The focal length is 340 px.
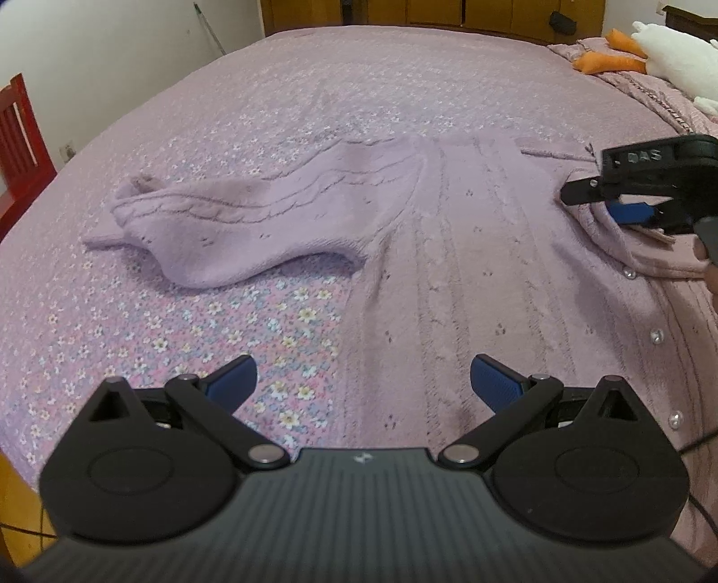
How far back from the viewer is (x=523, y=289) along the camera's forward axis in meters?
0.22

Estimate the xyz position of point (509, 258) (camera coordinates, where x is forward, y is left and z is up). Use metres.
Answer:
(0.240, -0.112, 0.020)

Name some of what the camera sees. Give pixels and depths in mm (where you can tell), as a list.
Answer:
- pink floral cover (224, 337): 209 mm
- red chair (17, 143)
- lilac cable-knit cardigan (471, 268)

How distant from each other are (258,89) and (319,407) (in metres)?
0.59

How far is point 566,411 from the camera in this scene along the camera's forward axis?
0.08m

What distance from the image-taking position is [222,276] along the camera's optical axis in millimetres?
235

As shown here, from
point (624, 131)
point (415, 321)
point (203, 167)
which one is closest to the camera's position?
point (415, 321)

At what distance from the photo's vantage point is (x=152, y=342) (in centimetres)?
20.5

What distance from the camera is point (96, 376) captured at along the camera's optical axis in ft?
0.60

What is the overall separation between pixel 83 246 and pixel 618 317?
522 mm

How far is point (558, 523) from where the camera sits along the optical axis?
0.123 ft

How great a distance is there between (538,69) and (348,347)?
916 millimetres

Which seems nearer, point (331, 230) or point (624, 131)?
point (331, 230)

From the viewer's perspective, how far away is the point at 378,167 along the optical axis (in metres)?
0.32

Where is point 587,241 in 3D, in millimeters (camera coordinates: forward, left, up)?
(249, -200, 38)

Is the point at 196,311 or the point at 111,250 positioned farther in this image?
the point at 111,250

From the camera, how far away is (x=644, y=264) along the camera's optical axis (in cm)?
22.3

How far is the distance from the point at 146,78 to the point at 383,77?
6.191 feet
